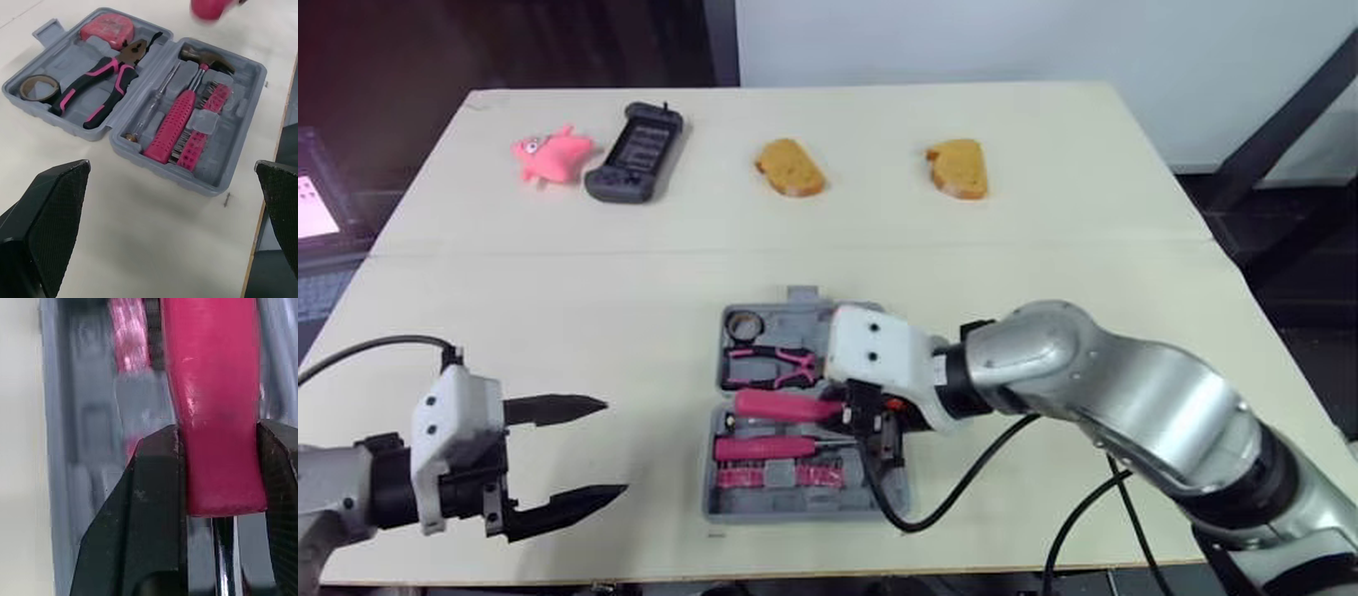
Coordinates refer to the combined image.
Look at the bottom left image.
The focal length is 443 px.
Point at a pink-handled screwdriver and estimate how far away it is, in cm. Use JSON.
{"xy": [201, 334], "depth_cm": 9.6}
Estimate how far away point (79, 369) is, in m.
0.220
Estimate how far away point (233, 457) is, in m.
0.091
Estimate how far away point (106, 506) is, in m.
0.068
